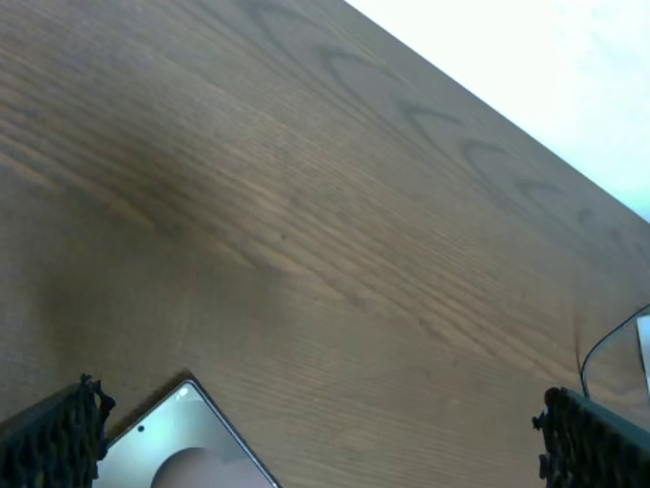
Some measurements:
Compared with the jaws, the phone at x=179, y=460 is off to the left.
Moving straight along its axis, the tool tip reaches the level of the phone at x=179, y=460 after 0.12 meters.
